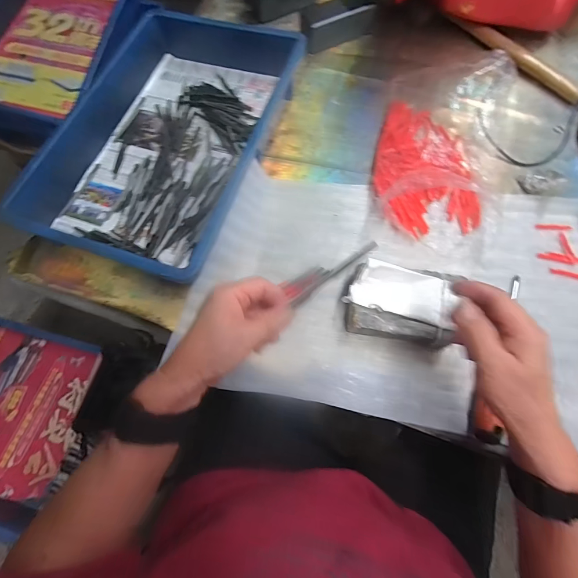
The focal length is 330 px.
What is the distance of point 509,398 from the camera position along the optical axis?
24.9cm

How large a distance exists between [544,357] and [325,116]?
0.448 meters

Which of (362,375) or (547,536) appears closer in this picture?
(547,536)

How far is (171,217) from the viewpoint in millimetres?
457

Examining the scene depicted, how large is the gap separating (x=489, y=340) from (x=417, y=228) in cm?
22.7

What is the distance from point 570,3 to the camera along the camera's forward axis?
0.499 m

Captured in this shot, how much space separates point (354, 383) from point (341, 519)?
0.130 meters

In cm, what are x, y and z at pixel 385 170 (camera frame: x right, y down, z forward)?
(13.9, -17.4, 47.4)

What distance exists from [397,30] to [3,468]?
1057 millimetres

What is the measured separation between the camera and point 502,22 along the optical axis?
52.0 centimetres

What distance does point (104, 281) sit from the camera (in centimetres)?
45.2

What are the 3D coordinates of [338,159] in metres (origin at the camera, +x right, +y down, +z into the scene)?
(0.075, -0.201, 0.496)

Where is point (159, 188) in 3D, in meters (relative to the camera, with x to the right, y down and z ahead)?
(-0.195, -0.153, 0.486)

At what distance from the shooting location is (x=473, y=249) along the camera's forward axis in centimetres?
43.7

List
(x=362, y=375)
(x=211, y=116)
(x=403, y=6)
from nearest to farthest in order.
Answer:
(x=362, y=375), (x=211, y=116), (x=403, y=6)

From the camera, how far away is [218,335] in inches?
10.04

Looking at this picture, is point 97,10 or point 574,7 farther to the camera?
point 97,10

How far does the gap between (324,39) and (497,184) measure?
38.5 centimetres

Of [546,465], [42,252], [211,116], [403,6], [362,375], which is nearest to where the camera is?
[546,465]

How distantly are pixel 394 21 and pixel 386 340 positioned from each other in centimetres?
60.1

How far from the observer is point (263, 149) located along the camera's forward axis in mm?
515

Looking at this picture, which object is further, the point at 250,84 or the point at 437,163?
the point at 250,84

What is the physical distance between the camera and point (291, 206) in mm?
469
